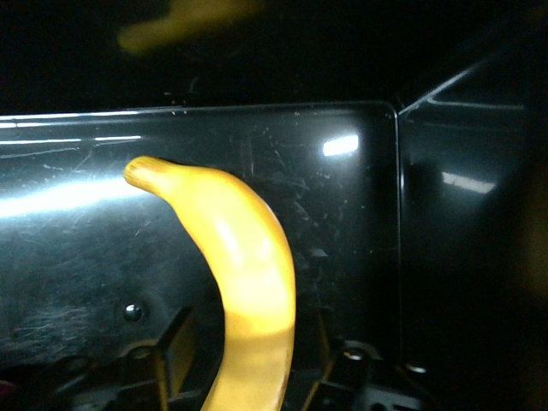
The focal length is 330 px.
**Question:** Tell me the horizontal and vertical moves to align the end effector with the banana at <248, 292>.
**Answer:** 0.0 inches left and 1.2 inches up

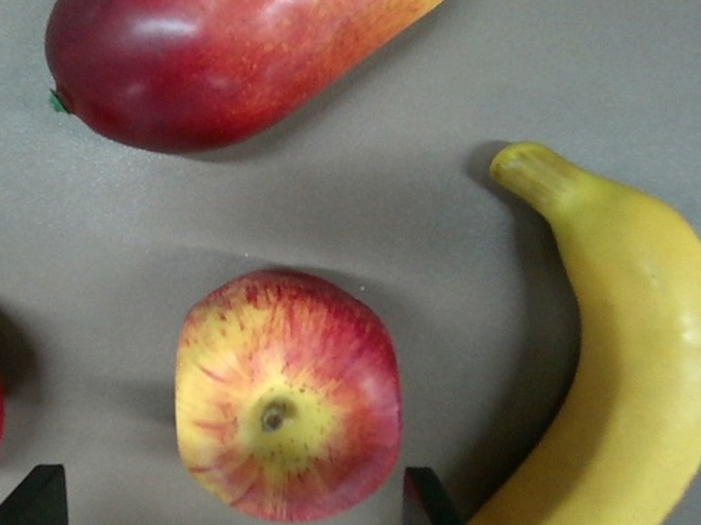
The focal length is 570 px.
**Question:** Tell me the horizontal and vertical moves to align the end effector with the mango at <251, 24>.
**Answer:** 0.2 inches right and 5.0 inches up

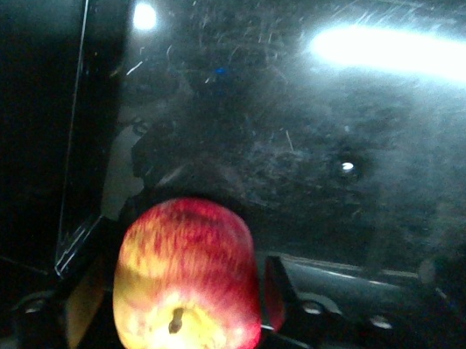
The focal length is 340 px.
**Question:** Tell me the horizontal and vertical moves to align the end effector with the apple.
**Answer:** 0.1 inches right and 0.7 inches up

